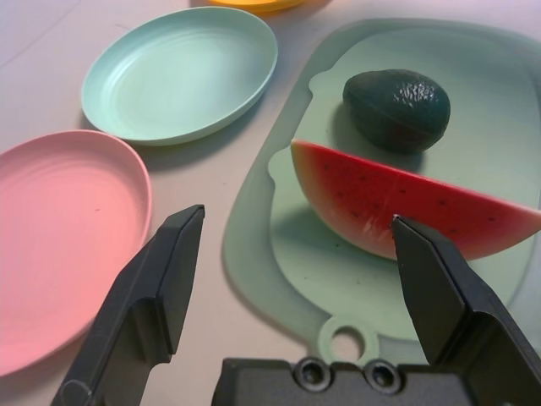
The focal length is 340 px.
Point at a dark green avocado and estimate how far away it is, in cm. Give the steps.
Location: (399, 107)
Edge pixels: (350, 111), (450, 111)
Span in pixels = 450 − 350 = 100 px
True span ≈ 6.8 cm
Distance = focal length × true span / span in pixels = 340 × 6.8 / 100 = 23.1 cm
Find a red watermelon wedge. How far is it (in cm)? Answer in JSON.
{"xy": [356, 194], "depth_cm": 18.2}
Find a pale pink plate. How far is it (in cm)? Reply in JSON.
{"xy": [76, 196], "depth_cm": 27.9}
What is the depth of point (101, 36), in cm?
40.7
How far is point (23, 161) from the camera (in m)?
0.29
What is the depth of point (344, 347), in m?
0.19
